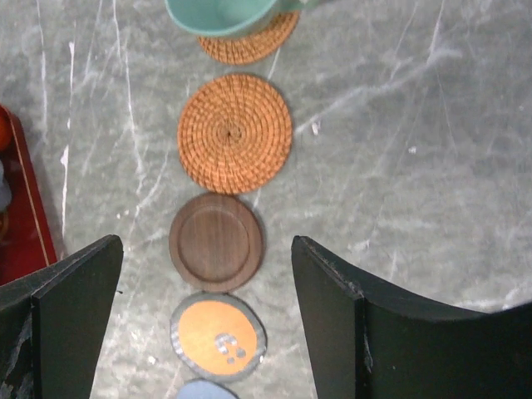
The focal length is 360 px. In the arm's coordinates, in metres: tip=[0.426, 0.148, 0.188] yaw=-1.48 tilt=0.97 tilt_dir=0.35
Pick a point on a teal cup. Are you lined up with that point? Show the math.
Teal cup: at (212, 18)
Where the gripper would land if it went straight down: (285, 229)
Offset right in the image ≈ -0.054 m
Offset up in the image ≈ 0.180 m
Image right, in the arm's axes = (cos(yaw), sin(yaw)) = (cos(-1.48), sin(-1.48)) = (0.091, -0.996)
Image up, in the arm's axes = (-sin(yaw), cos(yaw)) = (0.996, 0.091)
Move = offset right × image right + offset up × image up = -0.054 × (0.091, -0.996) + 0.180 × (0.996, 0.091) = (0.174, 0.070) m
New position = tip + move = (0.426, 0.148) + (0.174, 0.070) = (0.600, 0.218) m
Length of the move = √(0.174² + 0.070²) = 0.188 m
Lined up (within 0.02 m)? 0.188 ≥ 0.02, so no
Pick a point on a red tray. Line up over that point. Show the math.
Red tray: at (9, 238)
Where the gripper would land if it went straight down: (285, 229)
Offset right in the image ≈ -0.314 m
Offset up in the image ≈ -0.016 m
Image right, in the arm's axes = (cos(yaw), sin(yaw)) = (cos(-1.48), sin(-1.48)) = (0.091, -0.996)
Image up, in the arm's axes = (-sin(yaw), cos(yaw)) = (0.996, 0.091)
Move = offset right × image right + offset up × image up = -0.314 × (0.091, -0.996) + (-0.016) × (0.996, 0.091) = (-0.045, 0.311) m
New position = tip + move = (0.426, 0.148) + (-0.045, 0.311) = (0.381, 0.459) m
Length of the move = √((-0.045)² + 0.311²) = 0.314 m
Lined up already (within 0.02 m)? 0.314 ≥ 0.02, so no
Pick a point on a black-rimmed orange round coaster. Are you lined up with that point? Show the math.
Black-rimmed orange round coaster: at (217, 332)
Where the gripper would land if it went straight down: (285, 229)
Offset right in the image ≈ -0.063 m
Offset up in the image ≈ -0.095 m
Image right, in the arm's axes = (cos(yaw), sin(yaw)) = (cos(-1.48), sin(-1.48)) = (0.091, -0.996)
Image up, in the arm's axes = (-sin(yaw), cos(yaw)) = (0.996, 0.091)
Move = offset right × image right + offset up × image up = -0.063 × (0.091, -0.996) + (-0.095) × (0.996, 0.091) = (-0.100, 0.054) m
New position = tip + move = (0.426, 0.148) + (-0.100, 0.054) = (0.326, 0.202) m
Length of the move = √((-0.100)² + 0.054²) = 0.114 m
Lined up (within 0.02 m)? 0.114 ≥ 0.02, so no
